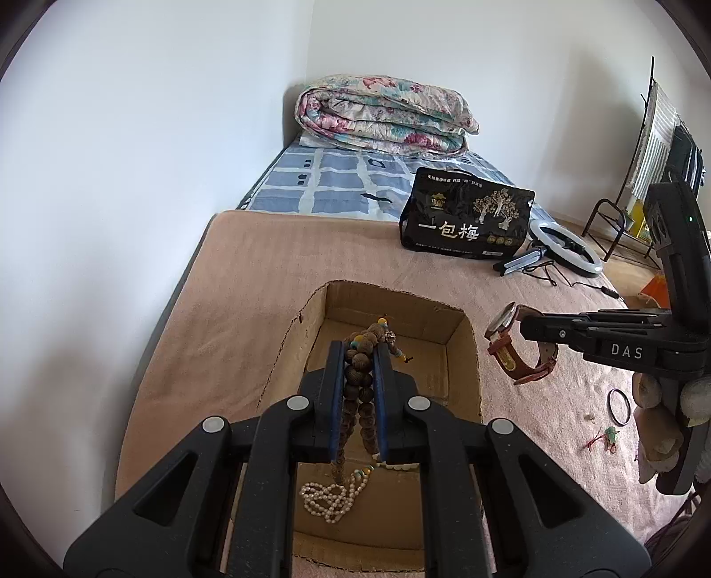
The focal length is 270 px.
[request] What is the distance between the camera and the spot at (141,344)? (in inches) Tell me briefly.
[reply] Approximately 10.0 inches.
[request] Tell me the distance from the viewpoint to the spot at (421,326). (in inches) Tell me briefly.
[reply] Around 12.4 inches.
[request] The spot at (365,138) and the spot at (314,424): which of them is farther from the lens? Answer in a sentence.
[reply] The spot at (365,138) is further away.
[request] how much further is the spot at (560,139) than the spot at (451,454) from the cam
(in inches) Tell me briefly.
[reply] 50.4 inches farther.
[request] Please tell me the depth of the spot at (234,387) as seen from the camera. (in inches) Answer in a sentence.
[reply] It's about 9.8 inches away.
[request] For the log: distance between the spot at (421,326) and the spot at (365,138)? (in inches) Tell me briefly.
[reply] 35.4 inches
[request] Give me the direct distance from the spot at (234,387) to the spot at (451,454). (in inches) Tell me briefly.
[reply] Approximately 10.1 inches.
